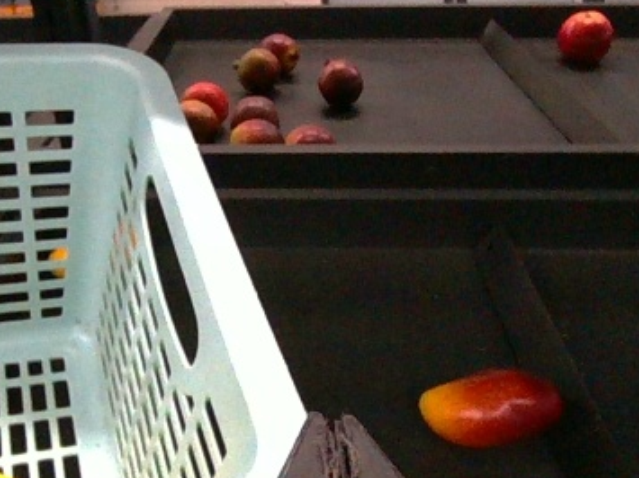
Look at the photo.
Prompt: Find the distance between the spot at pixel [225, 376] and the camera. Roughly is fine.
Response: approximately 24 centimetres

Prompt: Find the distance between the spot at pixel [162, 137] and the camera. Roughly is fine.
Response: approximately 32 centimetres

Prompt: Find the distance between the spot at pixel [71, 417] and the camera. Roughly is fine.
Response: approximately 42 centimetres

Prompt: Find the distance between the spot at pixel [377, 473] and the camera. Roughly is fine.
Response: approximately 8 centimetres

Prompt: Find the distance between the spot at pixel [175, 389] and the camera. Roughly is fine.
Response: approximately 29 centimetres

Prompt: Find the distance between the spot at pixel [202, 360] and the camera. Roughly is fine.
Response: approximately 26 centimetres

